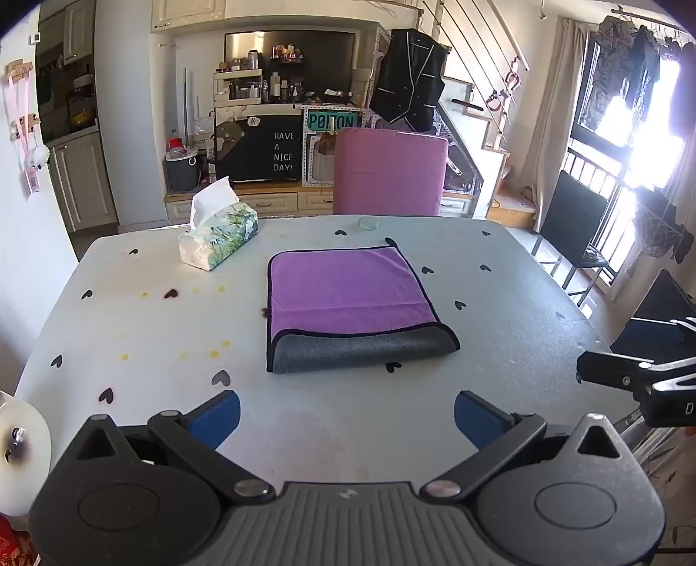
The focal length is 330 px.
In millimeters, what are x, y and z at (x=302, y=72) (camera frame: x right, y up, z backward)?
(-311, 1705, -1768)

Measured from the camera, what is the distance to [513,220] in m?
2.603

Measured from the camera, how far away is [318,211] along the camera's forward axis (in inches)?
90.50

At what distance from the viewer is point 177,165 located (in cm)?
187.3

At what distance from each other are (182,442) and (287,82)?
90.17 inches

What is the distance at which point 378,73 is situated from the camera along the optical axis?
5.292ft

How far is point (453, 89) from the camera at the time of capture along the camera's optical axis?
1.735 metres

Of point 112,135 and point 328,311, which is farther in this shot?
point 112,135

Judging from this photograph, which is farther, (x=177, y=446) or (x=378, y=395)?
(x=378, y=395)

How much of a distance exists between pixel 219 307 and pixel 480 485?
0.542 meters

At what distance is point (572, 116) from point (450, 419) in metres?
3.082

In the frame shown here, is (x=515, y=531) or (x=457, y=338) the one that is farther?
(x=457, y=338)

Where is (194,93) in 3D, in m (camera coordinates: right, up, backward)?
(-1.172, 1.719, -1.852)

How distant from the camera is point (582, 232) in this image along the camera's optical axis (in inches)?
57.31

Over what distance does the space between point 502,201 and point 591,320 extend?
1.319 metres

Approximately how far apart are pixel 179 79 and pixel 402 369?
2598mm

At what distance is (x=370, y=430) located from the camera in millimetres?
404

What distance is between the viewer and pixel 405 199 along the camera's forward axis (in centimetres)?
206.9

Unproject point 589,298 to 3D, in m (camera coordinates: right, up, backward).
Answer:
(1.932, 0.153, -2.053)

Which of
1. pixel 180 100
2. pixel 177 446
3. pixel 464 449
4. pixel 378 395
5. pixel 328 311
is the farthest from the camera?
pixel 180 100

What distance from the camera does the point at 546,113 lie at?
217.8 cm

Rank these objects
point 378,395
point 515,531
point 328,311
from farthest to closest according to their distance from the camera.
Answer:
point 328,311 → point 378,395 → point 515,531

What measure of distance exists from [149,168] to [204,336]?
2014 millimetres
